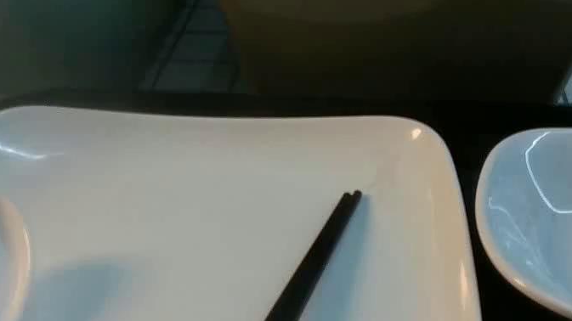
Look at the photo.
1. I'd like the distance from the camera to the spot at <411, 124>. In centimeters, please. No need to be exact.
Somewhere near 37 cm.
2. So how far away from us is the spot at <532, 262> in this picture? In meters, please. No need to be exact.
I'd estimate 0.31 m.
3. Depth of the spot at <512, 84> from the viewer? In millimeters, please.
408 mm.
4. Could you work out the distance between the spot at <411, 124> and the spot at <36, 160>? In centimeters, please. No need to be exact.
Estimated: 19 cm.
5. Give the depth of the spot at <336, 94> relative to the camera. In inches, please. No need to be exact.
That's 17 in.
